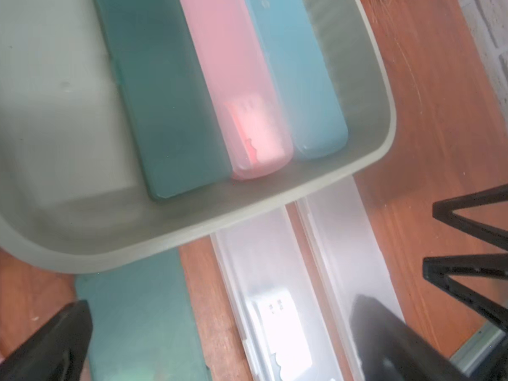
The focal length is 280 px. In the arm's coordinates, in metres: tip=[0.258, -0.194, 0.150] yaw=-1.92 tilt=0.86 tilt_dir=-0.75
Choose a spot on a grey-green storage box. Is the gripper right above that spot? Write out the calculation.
Grey-green storage box: at (9, 64)
Where the gripper would land: (155, 275)
Gap right in the image ≈ -0.111 m
Gap up in the image ≈ 0.135 m
Image right, in the arm's axes = (cos(yaw), sin(yaw)) = (cos(-1.92), sin(-1.92)) = (-0.342, -0.940)
Image up, in the arm's axes = (-sin(yaw), cos(yaw)) = (0.940, -0.342)
Move = gap right * image right + gap up * image up = -0.111 * (-0.342, -0.940) + 0.135 * (0.940, -0.342) = (0.165, 0.058) m
New position = tip + move = (0.258, -0.194) + (0.165, 0.058) = (0.423, -0.136) m
Length of the move = sqrt(0.165^2 + 0.058^2) = 0.175 m
Lined up (within 0.02 m)? 0.175 >= 0.02, so no
